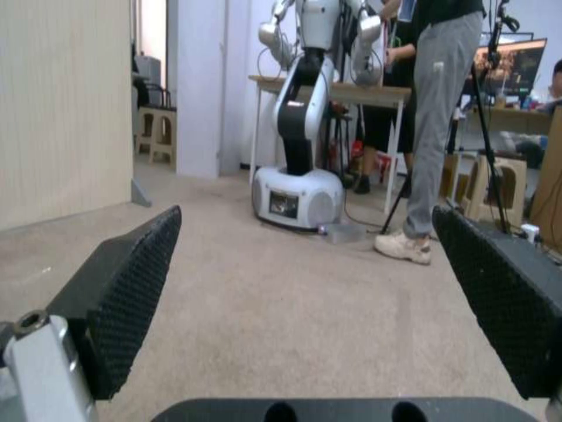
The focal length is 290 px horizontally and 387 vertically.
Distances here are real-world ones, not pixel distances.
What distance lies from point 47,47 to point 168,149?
137.8 centimetres

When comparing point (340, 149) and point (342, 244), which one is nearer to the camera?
point (342, 244)

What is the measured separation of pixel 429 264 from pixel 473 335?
45.6 cm

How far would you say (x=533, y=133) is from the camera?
2.070 meters

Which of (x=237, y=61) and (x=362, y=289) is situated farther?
(x=237, y=61)

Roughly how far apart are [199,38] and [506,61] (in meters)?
2.161

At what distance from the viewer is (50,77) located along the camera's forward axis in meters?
1.102

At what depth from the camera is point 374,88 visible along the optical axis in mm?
1889

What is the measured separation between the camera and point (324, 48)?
5.129ft

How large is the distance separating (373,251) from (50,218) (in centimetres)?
141.1

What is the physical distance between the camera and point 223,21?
2026 millimetres

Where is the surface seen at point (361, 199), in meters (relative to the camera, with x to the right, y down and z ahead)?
(0.604, -0.070, 2.211)

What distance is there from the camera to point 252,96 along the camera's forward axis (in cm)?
257.2

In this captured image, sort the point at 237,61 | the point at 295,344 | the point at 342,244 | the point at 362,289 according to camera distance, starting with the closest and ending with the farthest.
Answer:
the point at 295,344, the point at 362,289, the point at 342,244, the point at 237,61

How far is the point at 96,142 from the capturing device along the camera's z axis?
1.297m

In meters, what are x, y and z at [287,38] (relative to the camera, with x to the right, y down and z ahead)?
(0.021, -0.727, 1.603)

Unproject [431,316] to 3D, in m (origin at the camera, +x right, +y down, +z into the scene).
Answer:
(0.480, 0.255, 0.922)

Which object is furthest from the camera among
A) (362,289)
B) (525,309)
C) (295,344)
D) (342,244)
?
(342,244)

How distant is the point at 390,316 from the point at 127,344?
3.042 ft

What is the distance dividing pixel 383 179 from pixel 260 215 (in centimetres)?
174.4

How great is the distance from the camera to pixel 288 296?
3.015 feet

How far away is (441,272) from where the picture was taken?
48.18 inches

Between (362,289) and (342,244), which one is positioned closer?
(362,289)
